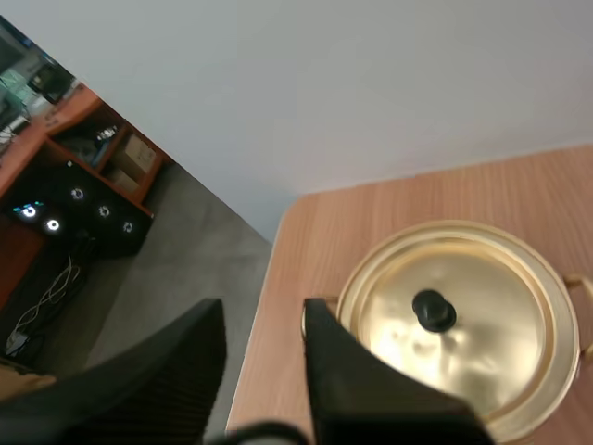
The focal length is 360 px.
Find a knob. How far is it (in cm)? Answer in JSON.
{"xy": [434, 310], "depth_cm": 24.9}
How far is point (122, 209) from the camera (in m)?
2.016
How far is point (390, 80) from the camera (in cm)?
34.2
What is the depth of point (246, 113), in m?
0.407
